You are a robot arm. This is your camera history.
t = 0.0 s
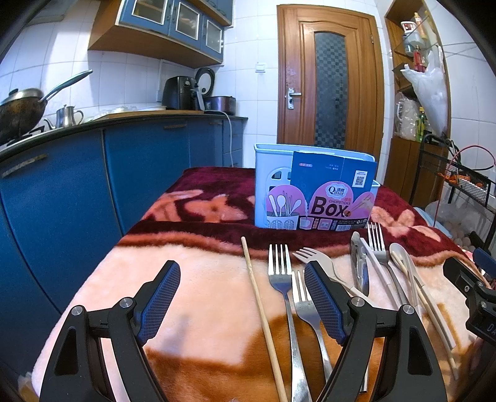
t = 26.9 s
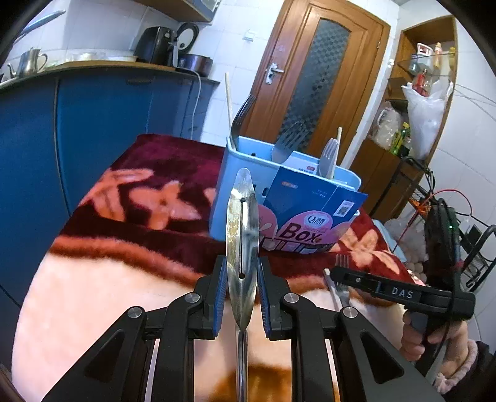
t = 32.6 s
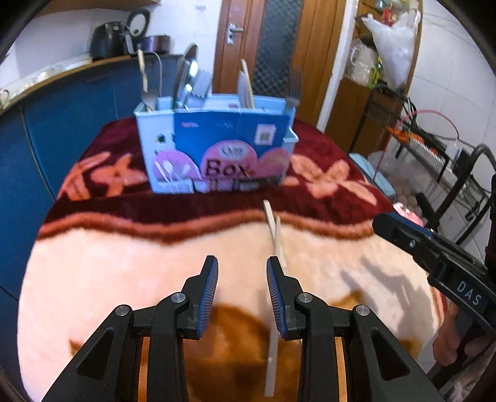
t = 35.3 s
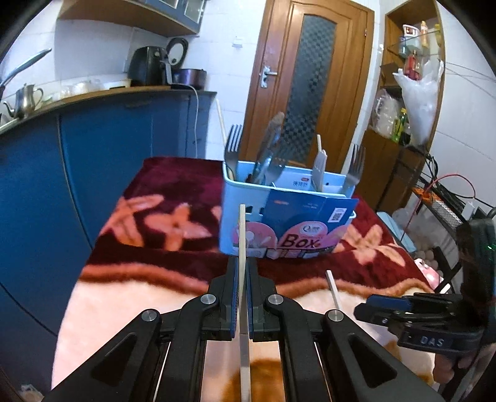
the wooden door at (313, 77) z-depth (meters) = 1.088
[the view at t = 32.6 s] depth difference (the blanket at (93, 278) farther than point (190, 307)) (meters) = 0.062
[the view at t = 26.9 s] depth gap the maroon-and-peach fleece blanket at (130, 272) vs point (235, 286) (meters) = 0.037
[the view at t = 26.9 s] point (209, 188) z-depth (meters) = 0.300
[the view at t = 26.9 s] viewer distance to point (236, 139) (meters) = 0.198
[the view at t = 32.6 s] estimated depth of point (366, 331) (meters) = 0.051
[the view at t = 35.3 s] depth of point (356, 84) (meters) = 1.027
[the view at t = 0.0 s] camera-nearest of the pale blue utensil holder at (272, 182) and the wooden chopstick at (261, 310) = wooden chopstick
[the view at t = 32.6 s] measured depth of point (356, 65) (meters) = 0.787
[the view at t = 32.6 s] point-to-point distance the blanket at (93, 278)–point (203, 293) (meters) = 0.142
